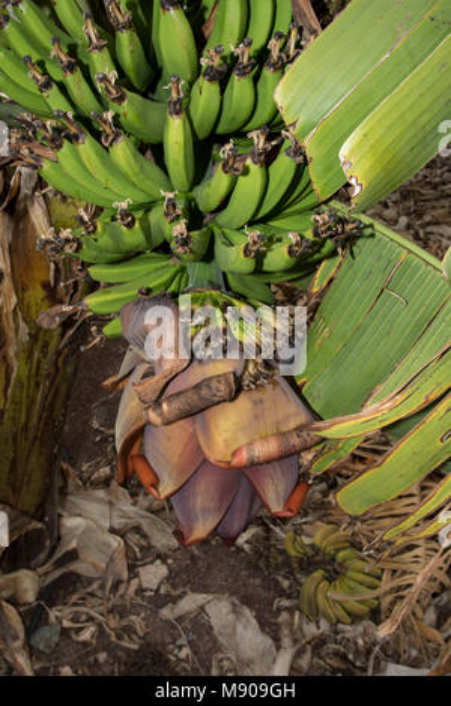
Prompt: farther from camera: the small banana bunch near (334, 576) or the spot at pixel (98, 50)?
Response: the small banana bunch near (334, 576)

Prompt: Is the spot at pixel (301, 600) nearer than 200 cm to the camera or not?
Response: yes

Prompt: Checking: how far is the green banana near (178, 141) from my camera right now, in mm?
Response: 773 mm

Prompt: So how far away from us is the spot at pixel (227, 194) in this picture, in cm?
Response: 80.8 cm

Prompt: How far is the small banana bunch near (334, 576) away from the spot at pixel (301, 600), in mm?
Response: 78 mm

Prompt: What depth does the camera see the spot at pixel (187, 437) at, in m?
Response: 0.843 m

